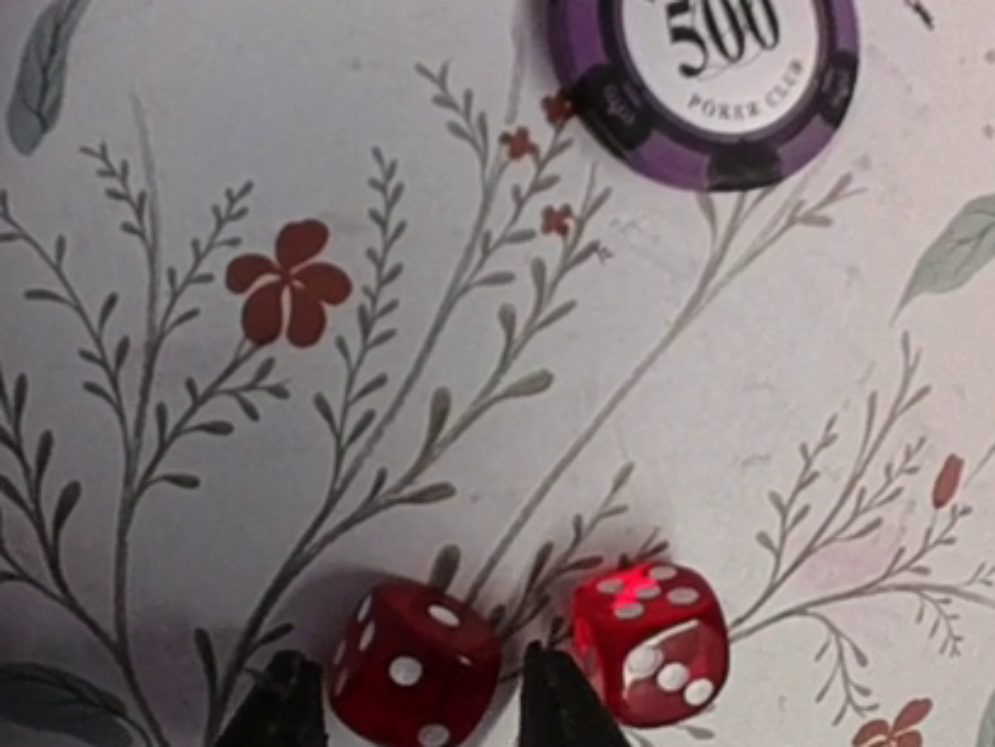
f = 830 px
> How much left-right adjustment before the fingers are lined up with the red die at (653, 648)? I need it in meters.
right 0.026 metres
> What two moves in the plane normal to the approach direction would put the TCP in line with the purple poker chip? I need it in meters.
right 0.032 metres, up 0.074 metres
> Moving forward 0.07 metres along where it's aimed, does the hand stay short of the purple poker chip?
no
